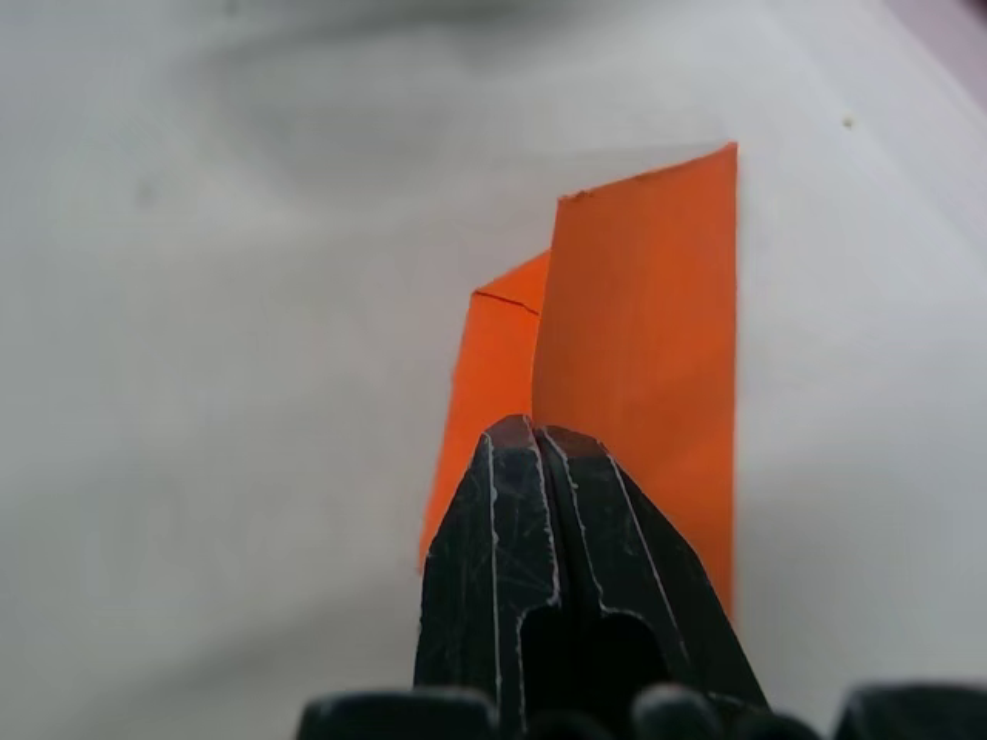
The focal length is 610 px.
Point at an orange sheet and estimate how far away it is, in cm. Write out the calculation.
Position in the image: (663, 400)
Edges: (456, 375), (733, 378)
Size in the image = √((733 - 456)² + (378 - 375)²) = 277 px
Physical size ≈ 6.2 cm
Depth = focal length × physical size / size in the image = 610 × 6.2 / 277 = 13.7 cm
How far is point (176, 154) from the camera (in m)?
0.146
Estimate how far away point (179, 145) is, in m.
0.147
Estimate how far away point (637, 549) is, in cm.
6.5
